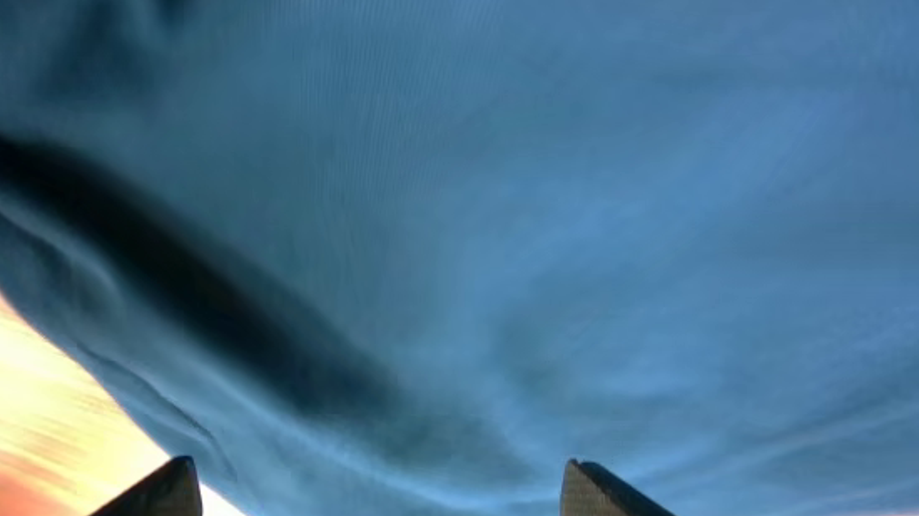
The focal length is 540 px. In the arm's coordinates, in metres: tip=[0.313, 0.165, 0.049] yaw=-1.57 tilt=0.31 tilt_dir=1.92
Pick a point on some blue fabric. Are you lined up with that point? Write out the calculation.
Blue fabric: pixel (440, 237)
Going straight down, the gripper lands at: (460, 304)
Gap right in the image ≈ -0.007 m
Gap up in the image ≈ 0.019 m
Image right, in the arm's axes = (cos(yaw), sin(yaw)) = (cos(-1.57), sin(-1.57)) = (0.001, -1.000)
Image up, in the arm's axes = (-sin(yaw), cos(yaw)) = (1.000, 0.001)
Move = gap right × image right + gap up × image up = -0.007 × (0.001, -1.000) + 0.019 × (1.000, 0.001) = (0.019, 0.007) m
Goal = tip + move = (0.313, 0.165) + (0.019, 0.007) = (0.332, 0.172) m
Length of the move = √(0.019² + 0.007²) = 0.02025 m
Lined up (within 0.02 m)? 0.02025 ≥ 0.02, so no
